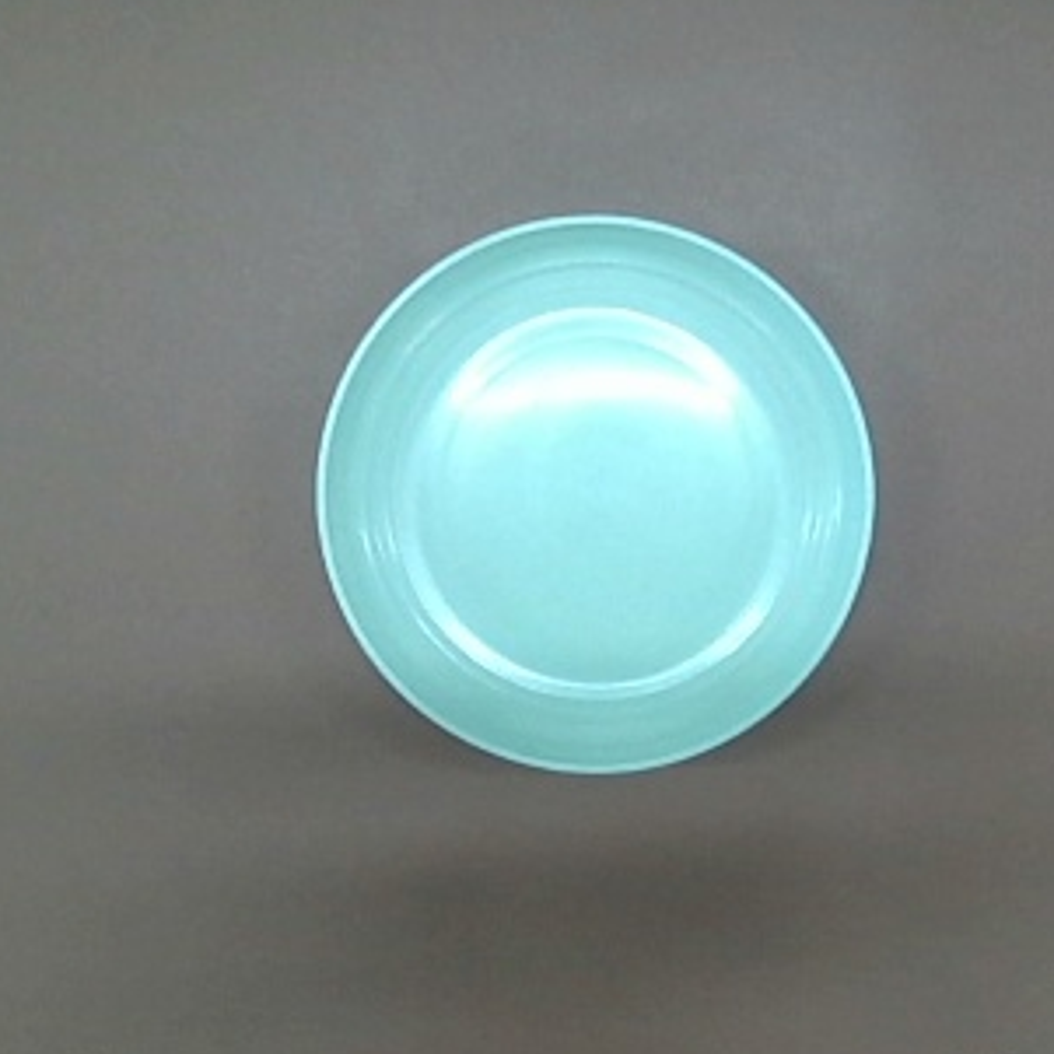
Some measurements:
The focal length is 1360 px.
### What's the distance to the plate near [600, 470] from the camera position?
About 50.1 centimeters

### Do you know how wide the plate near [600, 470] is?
About 19.8 centimeters

